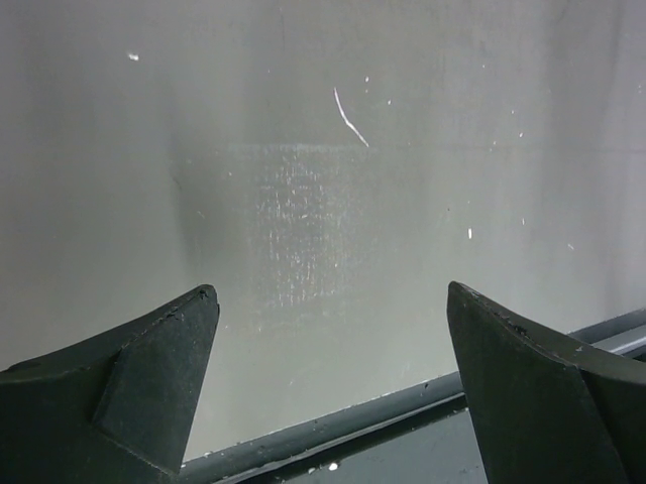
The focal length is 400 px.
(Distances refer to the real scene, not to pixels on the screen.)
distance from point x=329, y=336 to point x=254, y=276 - 2.7 inches
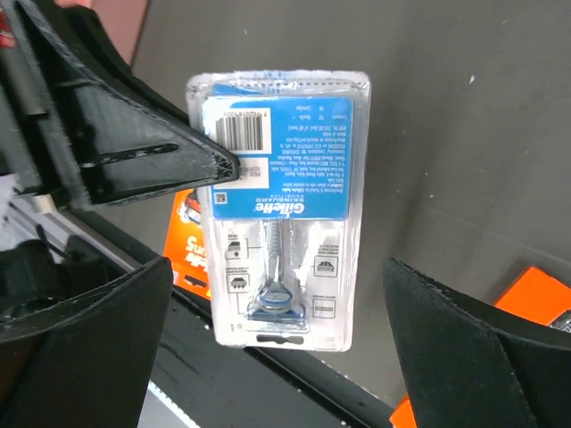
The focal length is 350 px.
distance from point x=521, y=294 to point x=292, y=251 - 7.2 inches
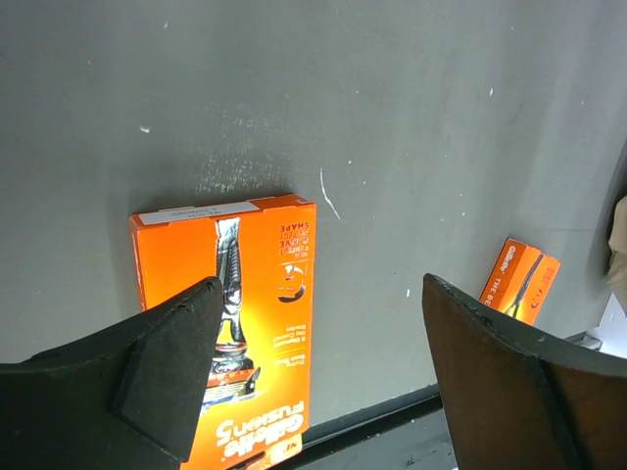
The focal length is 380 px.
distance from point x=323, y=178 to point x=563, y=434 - 8.1 inches
